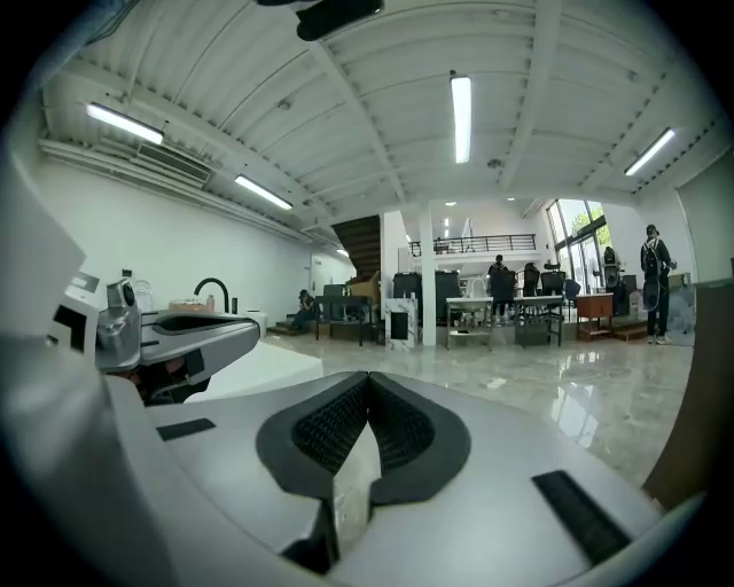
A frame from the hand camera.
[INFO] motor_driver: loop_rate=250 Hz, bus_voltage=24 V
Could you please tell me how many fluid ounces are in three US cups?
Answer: Three US cups equal 24 US fluid ounces.
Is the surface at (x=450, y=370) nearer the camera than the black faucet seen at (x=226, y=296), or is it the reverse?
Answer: Going with the black faucet seen at (x=226, y=296).
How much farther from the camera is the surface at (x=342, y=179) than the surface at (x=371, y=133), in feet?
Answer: About 3.8 feet further away.
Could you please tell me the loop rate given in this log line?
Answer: 250 Hz
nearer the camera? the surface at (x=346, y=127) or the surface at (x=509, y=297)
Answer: Going with the surface at (x=346, y=127).
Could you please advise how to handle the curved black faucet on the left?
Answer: Gently, without forcing its neck.
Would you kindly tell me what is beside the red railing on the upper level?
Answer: The railing is actually black, not red.
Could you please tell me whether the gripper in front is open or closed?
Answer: Closed, with its tips touching.
